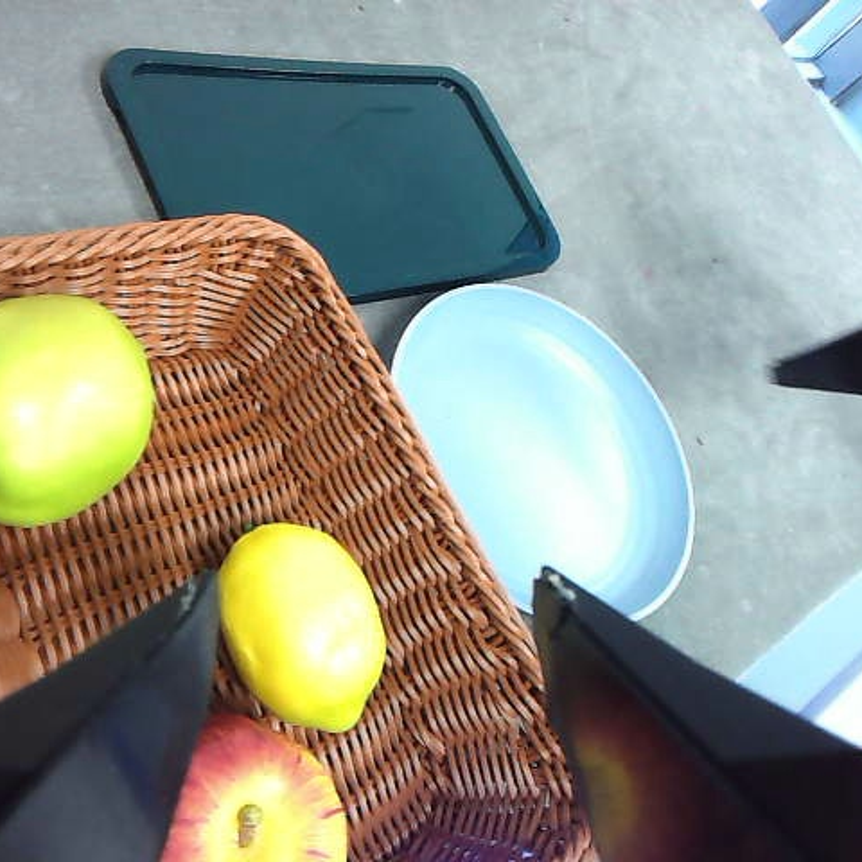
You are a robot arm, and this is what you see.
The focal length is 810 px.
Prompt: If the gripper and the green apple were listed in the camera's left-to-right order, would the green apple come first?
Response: Yes

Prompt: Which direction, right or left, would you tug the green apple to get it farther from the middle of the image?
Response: Left

